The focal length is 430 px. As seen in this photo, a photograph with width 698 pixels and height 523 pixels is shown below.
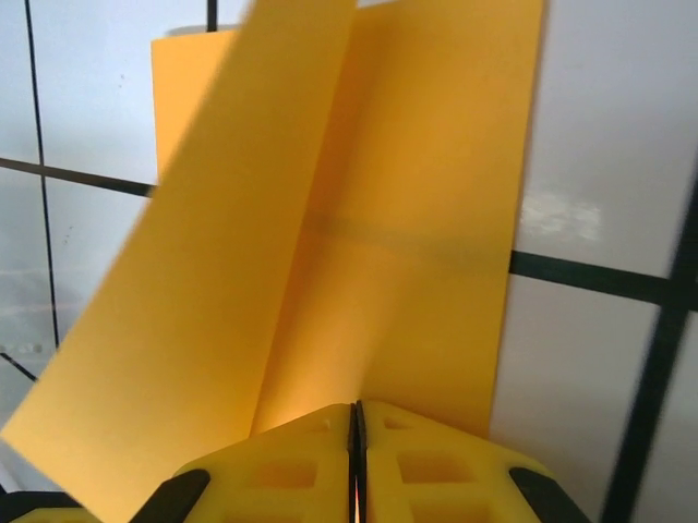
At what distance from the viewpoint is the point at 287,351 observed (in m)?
0.104

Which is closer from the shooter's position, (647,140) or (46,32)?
(647,140)

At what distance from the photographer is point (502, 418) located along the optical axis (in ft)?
0.253

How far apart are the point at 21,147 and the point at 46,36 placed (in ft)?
0.161

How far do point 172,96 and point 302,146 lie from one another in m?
0.052

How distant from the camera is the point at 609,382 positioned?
66 mm

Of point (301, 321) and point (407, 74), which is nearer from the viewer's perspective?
point (407, 74)

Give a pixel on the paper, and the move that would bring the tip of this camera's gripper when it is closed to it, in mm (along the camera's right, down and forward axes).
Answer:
[414, 196], offset (10, -47, -14)

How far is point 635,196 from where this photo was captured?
0.200 ft

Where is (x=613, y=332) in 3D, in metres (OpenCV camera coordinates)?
(0.040, 0.010, 0.065)

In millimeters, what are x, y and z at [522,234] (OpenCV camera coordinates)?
(29, -5, 70)

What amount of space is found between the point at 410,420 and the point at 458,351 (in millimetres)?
15

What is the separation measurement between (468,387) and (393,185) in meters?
0.040

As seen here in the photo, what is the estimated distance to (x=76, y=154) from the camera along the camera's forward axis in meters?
0.148

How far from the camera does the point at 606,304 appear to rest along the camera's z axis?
6.5cm

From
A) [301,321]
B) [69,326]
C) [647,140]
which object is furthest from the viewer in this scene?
[69,326]

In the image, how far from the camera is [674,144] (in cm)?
5.7

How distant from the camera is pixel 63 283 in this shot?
6.69 inches
